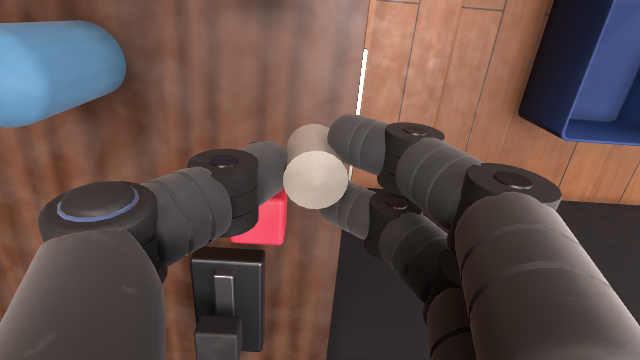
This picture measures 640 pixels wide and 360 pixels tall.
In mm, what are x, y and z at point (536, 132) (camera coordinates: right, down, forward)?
(820, -180, 1329)

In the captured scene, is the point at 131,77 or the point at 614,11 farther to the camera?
the point at 614,11

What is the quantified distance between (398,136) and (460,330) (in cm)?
6.2

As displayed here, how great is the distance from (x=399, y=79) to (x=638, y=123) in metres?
0.83

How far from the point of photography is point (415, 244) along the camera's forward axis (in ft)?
0.39

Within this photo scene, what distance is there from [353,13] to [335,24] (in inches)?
0.77

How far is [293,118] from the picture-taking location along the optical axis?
14.88 inches

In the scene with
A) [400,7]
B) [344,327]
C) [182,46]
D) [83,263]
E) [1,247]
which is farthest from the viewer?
[400,7]

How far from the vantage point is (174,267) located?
0.46 meters

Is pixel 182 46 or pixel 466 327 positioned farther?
pixel 182 46

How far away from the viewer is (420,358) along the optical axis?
0.73m

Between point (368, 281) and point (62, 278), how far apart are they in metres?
0.91

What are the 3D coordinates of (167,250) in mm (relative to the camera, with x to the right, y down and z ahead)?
(-43, 20, 99)

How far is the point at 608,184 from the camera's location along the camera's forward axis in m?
1.43

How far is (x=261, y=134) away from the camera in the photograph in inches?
15.17

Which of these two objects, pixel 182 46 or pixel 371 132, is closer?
pixel 371 132

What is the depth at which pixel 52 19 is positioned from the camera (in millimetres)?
334

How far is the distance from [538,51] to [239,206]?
139.3cm

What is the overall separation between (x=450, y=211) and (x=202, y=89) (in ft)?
1.07

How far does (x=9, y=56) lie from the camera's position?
0.23 m

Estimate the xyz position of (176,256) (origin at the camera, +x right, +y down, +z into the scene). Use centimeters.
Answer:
(-4.2, 2.2, 10.3)

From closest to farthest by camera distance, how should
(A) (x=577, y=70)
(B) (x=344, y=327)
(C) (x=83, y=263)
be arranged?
(C) (x=83, y=263), (B) (x=344, y=327), (A) (x=577, y=70)

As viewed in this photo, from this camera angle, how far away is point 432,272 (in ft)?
0.36
